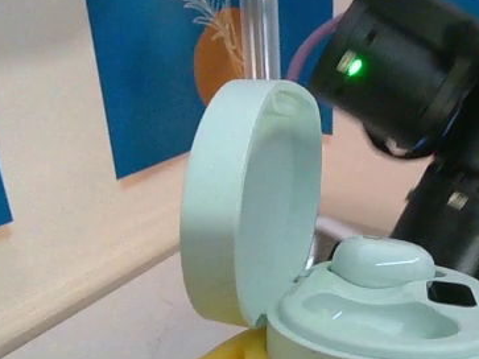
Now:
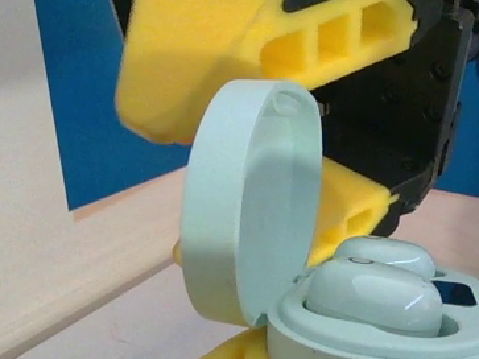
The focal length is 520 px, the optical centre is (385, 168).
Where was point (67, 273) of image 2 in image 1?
[117, 238]
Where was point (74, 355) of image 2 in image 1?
[125, 314]
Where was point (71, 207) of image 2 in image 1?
[119, 176]
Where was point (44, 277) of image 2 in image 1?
[96, 241]
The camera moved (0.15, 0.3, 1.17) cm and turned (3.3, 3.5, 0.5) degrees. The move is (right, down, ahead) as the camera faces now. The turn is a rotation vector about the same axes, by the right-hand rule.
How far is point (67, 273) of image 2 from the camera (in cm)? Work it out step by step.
Match in image 1: (117, 238)
Lens distortion: small
With the camera's turn undone = (117, 238) rotated by (-3.3, -3.5, -0.5) degrees = (73, 274)
Shift in x = 73 - 67 = 6 px, too small to triangulate
Depth by eye ≈ 61.7 cm
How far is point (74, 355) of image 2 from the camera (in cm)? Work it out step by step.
Match in image 1: (125, 314)
Lens distortion: small
With the camera's turn undone = (125, 314) rotated by (-3.3, -3.5, -0.5) degrees = (80, 355)
Shift in x = 80 - 74 = 6 px, too small to triangulate
Depth by eye ≈ 55.6 cm
